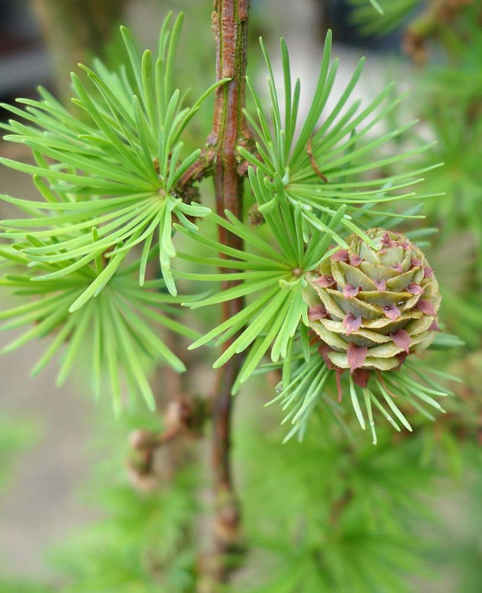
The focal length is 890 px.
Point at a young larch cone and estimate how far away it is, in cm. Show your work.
Pixel: (373, 303)
Edges: (340, 368), (405, 236)
Apparent size = sqrt((405 - 340)^2 + (368 - 236)^2) = 147 px
Real size: about 2.5 cm
Distance = focal length * real size / apparent size = 890 * 2.5 / 147 = 15.1 cm
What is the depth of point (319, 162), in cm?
16.9
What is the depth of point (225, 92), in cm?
15.5
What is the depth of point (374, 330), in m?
0.151
